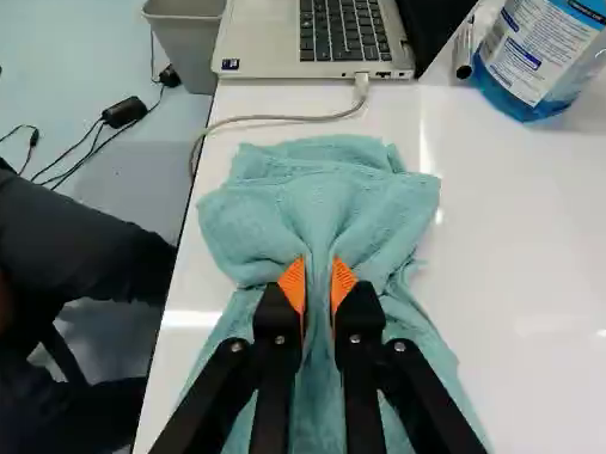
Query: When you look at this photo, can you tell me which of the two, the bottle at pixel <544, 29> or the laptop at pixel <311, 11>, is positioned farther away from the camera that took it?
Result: laptop
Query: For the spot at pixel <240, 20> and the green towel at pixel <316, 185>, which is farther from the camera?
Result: spot at pixel <240, 20>
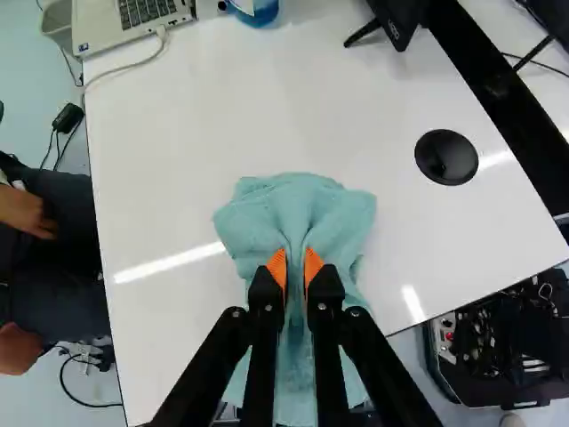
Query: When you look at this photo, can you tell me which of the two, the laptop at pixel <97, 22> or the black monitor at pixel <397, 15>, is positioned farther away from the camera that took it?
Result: laptop
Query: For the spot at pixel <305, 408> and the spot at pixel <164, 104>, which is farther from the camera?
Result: spot at pixel <164, 104>
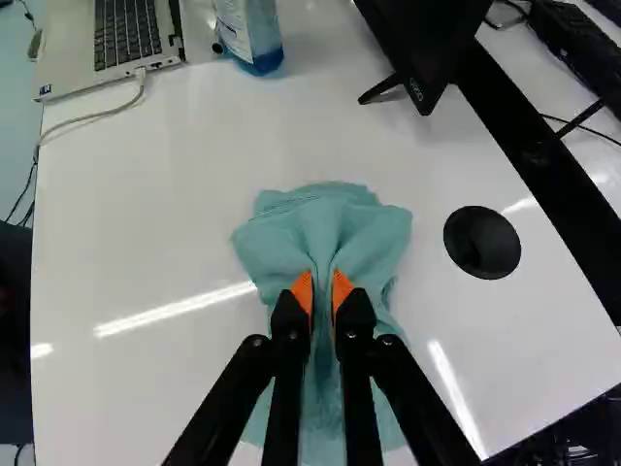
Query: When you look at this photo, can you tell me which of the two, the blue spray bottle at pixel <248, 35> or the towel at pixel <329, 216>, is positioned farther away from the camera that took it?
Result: blue spray bottle
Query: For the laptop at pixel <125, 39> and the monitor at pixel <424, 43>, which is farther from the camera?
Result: laptop
